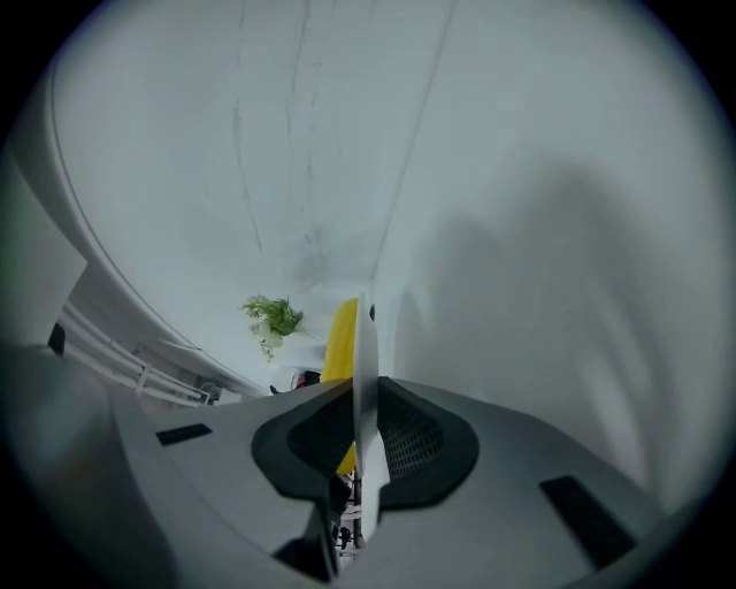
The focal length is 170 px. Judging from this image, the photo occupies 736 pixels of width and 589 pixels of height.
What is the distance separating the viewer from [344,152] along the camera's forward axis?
9.79 inches

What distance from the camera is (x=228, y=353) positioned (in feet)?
3.786

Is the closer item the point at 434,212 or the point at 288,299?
the point at 434,212

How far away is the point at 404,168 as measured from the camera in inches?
10.48

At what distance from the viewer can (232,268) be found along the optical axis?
45.9 centimetres

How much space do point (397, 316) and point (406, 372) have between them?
78 millimetres

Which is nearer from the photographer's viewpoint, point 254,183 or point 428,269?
point 428,269

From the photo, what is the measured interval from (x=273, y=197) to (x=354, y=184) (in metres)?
0.174

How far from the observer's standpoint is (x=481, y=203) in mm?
91

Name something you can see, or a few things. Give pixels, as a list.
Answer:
- corn (340, 333)
- plate (361, 345)

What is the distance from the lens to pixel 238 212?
12.76 inches

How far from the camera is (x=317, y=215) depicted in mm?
344

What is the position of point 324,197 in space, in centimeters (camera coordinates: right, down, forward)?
(-9.2, -19.4, 31.3)

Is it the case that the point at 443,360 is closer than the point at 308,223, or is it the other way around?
the point at 443,360

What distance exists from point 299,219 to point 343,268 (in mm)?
169

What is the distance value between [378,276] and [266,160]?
1.110ft

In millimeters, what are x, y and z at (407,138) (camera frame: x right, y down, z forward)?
(60, -258, 226)

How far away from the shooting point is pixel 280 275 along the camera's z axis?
1.586ft
